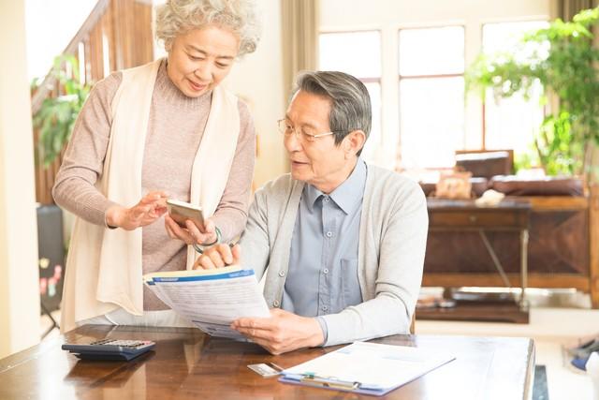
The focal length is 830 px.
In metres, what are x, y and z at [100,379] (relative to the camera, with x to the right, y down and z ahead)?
(-0.39, 0.35, 1.60)

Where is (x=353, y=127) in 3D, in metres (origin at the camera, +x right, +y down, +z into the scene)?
(0.14, -0.18, 2.09)

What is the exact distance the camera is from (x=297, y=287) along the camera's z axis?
2.12 m

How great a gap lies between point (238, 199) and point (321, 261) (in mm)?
285

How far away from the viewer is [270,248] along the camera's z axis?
2178 mm

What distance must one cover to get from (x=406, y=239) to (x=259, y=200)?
440 millimetres

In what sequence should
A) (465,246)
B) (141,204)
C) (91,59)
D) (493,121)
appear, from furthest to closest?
(493,121) > (91,59) > (465,246) > (141,204)

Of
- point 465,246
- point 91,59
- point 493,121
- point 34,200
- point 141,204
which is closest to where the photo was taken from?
point 141,204

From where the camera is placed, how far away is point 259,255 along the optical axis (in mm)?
2164

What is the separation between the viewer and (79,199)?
6.62 ft

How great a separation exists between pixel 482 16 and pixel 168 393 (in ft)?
32.6

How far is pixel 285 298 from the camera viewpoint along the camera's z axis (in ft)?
7.01

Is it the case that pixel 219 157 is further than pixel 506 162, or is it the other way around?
pixel 506 162

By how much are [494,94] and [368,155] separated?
246cm

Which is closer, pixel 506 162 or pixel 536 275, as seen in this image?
pixel 536 275

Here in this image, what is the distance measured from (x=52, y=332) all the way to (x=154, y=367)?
4013 millimetres

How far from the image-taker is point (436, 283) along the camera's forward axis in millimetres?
6117

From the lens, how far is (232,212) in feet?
7.05

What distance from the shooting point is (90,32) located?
7688mm

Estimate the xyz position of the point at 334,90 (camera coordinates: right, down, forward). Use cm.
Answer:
(9, -27, 205)

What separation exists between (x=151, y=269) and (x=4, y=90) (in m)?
1.73

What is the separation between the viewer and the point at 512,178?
6.29 meters

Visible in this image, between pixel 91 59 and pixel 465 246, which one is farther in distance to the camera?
pixel 91 59
